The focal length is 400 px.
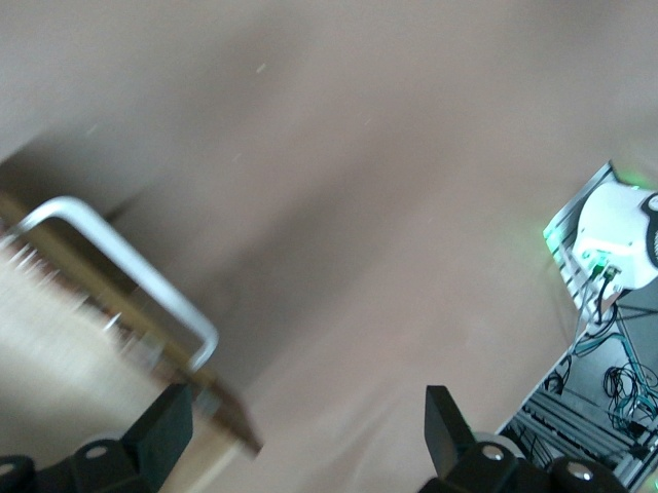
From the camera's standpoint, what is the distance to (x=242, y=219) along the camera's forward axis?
1.565 feet

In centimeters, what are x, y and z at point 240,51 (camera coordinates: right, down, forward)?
(-10.2, -22.0, 43.7)

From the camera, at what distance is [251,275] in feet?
1.63

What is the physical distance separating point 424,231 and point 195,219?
1.053 feet

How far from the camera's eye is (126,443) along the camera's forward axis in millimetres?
116

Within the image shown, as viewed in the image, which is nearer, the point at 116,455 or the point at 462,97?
the point at 116,455

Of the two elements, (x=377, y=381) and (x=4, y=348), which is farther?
(x=377, y=381)

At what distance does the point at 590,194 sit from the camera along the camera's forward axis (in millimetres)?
712

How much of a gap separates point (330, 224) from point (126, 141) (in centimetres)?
25.3

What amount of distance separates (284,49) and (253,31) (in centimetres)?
3.8

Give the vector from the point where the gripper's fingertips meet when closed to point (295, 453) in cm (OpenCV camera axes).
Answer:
(-4.3, 23.1, 40.9)

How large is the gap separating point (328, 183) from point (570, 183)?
46.3 cm

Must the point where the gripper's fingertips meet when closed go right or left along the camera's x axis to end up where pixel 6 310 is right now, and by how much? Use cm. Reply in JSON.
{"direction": "left", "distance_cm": 27.7}

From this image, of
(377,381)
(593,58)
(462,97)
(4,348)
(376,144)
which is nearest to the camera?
(4,348)

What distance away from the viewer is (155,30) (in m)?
0.40

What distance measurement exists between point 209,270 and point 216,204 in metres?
0.08

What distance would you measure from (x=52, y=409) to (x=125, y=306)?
0.578ft

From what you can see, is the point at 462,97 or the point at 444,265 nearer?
the point at 462,97

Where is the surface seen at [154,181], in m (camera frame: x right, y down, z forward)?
(-0.192, -0.075, 0.430)

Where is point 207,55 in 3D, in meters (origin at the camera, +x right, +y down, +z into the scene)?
(-0.134, -0.210, 0.425)

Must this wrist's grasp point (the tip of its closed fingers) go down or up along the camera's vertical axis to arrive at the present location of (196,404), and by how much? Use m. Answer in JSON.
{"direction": "down", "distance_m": 0.069}

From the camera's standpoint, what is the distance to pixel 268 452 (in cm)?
55.5

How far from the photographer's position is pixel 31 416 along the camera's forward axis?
37.7 cm

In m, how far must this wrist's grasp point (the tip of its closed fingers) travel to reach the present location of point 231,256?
0.34

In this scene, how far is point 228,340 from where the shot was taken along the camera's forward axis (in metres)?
0.50

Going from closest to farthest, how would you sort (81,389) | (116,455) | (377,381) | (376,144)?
(116,455) → (81,389) → (376,144) → (377,381)

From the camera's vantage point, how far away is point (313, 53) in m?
0.47
